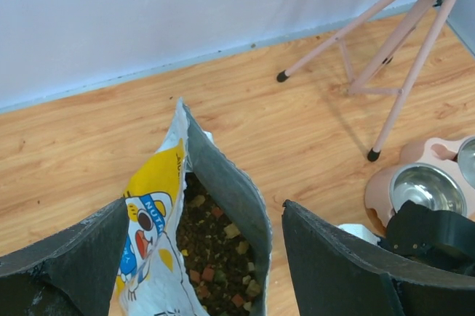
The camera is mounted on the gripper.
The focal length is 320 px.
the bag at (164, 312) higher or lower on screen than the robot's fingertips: lower
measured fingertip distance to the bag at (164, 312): 19.4 cm
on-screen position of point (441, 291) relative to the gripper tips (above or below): below
